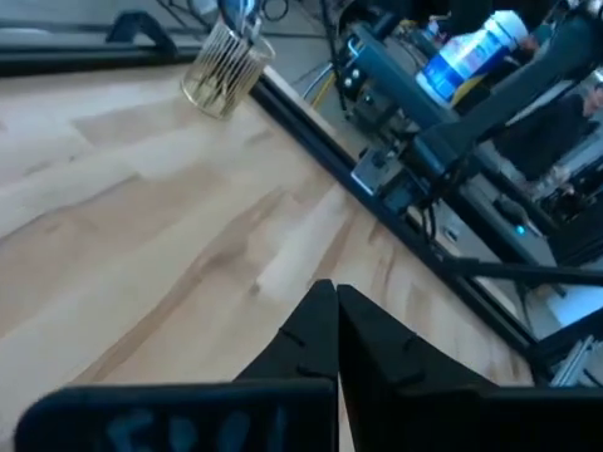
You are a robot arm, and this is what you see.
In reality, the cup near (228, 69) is 7 cm wide.
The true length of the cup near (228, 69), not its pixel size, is 11 cm.
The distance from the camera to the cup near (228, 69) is 50 cm.
